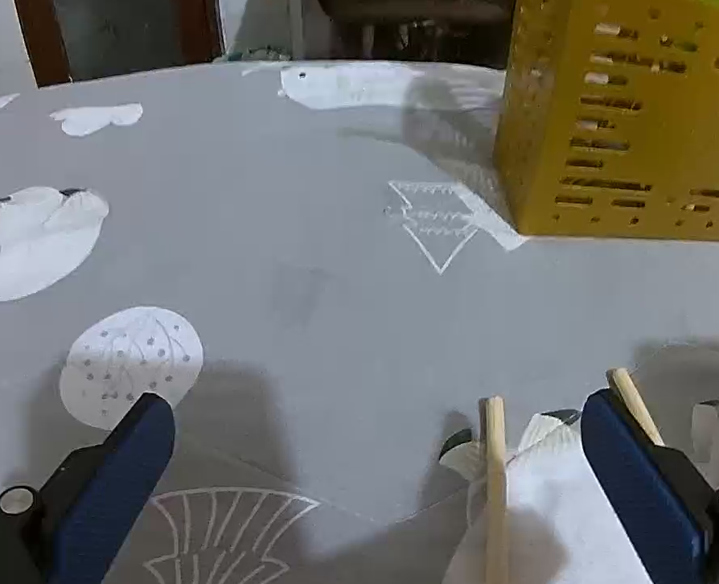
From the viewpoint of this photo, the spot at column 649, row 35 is 5.9 inches away.
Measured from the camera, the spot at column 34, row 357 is 6.9 inches away.
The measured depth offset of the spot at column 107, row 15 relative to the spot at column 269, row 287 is 38.9 inches.
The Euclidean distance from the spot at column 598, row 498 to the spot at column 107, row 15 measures 63.6 inches.
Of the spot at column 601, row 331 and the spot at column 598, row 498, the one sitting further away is the spot at column 601, row 331.
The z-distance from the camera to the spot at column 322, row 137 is 11.0 inches.
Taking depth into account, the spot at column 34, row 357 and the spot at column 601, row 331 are 9.3 inches apart.
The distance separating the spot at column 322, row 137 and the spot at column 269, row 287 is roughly 4.6 inches.
